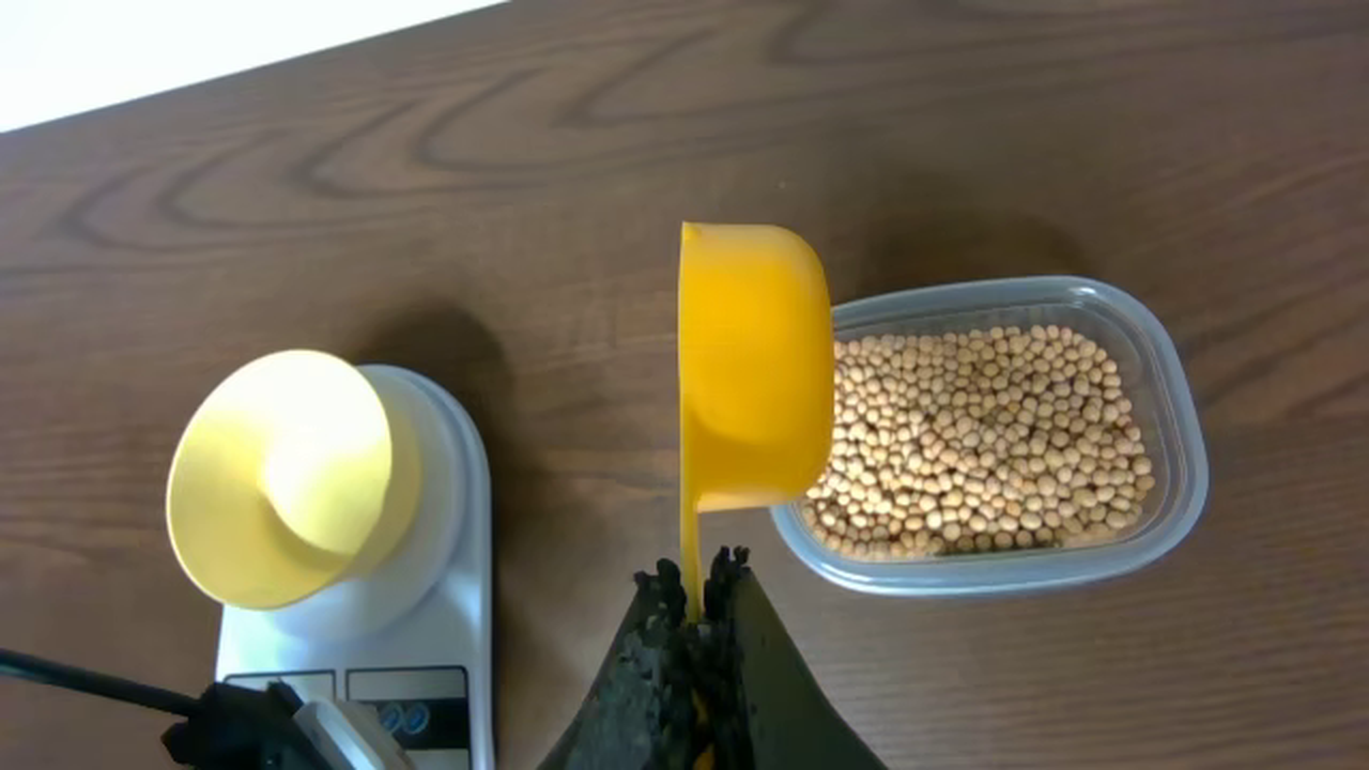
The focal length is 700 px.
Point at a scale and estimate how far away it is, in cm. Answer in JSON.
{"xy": [381, 642], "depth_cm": 34.8}
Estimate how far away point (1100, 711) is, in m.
0.296
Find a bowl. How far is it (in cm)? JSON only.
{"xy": [1066, 300], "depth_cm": 27.8}
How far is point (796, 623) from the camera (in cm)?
33.1
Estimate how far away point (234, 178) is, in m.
0.487
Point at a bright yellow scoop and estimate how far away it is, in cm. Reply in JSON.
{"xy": [773, 428], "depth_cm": 10.2}
